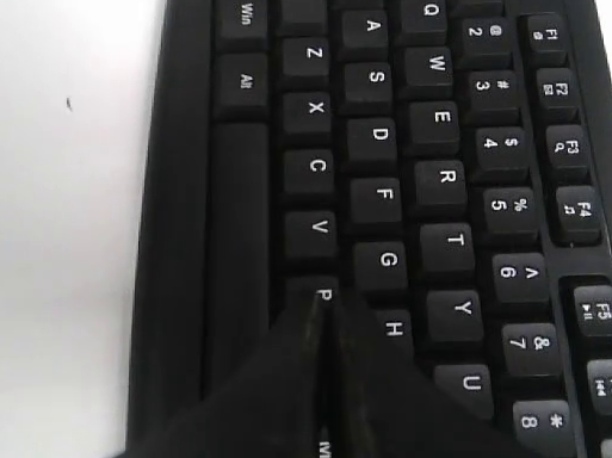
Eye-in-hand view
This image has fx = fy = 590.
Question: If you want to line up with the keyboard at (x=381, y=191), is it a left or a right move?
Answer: Right.

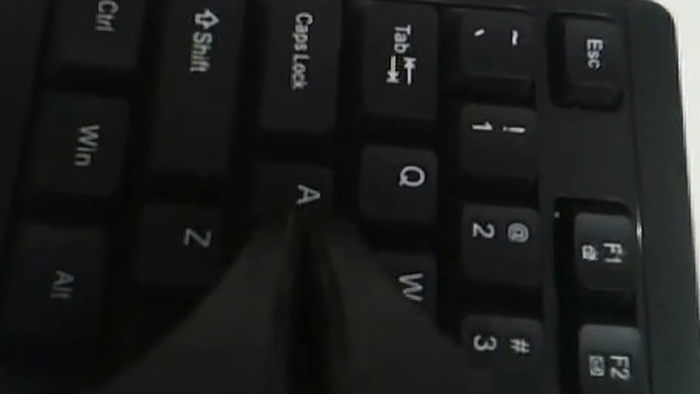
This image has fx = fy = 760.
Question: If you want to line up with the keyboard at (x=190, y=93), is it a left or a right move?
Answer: Left.

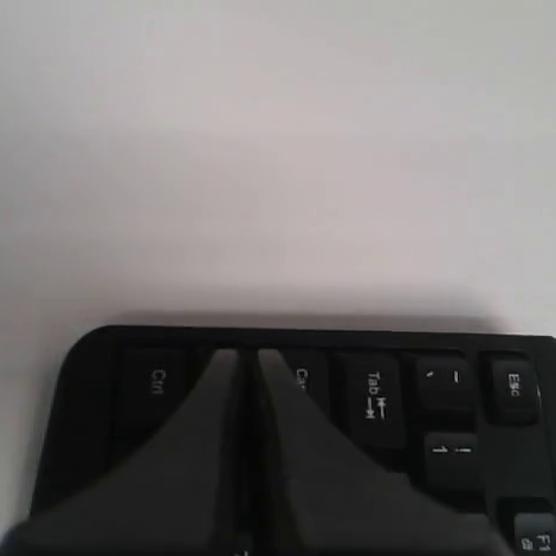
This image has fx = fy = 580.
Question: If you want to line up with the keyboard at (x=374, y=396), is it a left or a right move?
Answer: Right.

